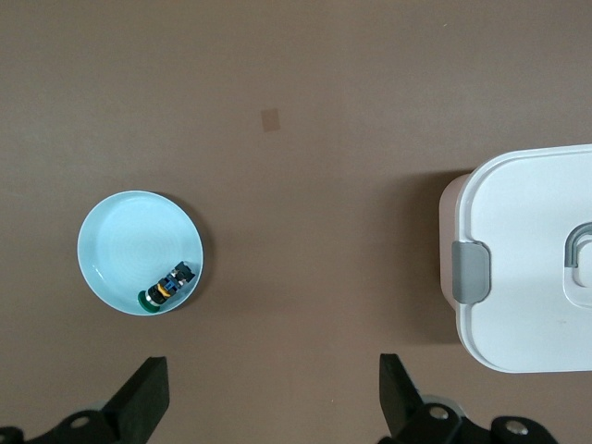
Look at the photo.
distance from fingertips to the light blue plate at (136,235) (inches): 17.3
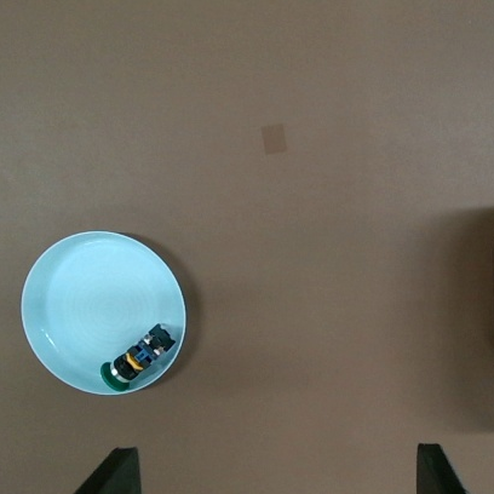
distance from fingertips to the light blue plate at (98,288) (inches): 17.3
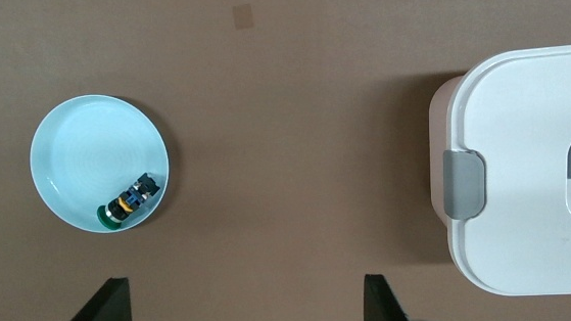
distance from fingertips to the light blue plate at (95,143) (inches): 17.3
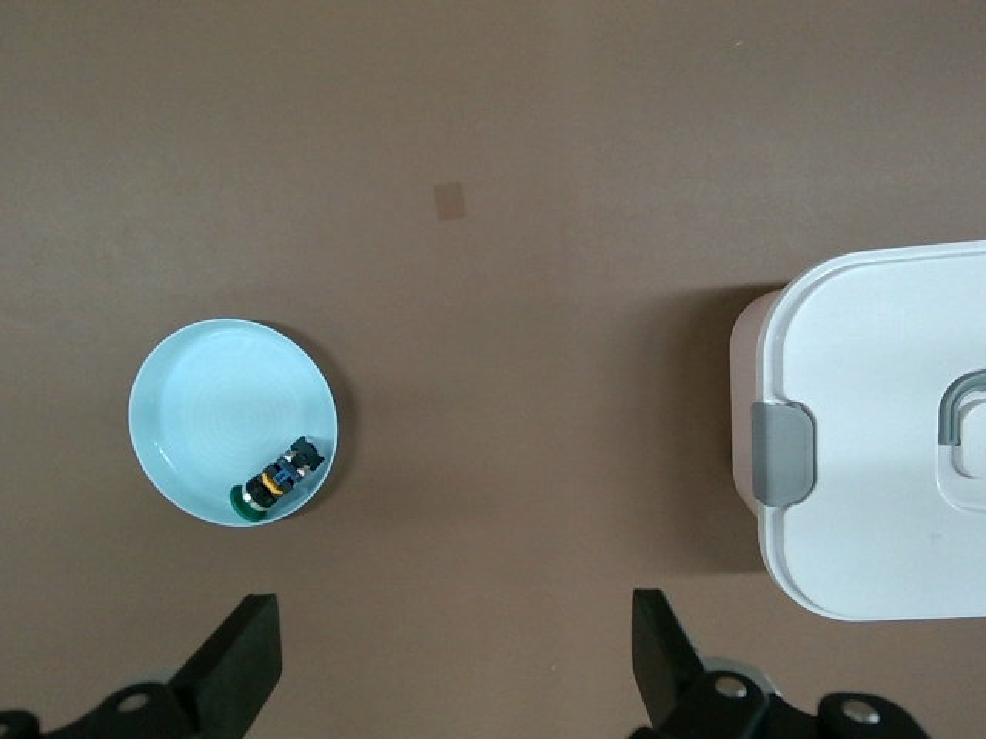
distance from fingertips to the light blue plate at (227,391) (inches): 17.3
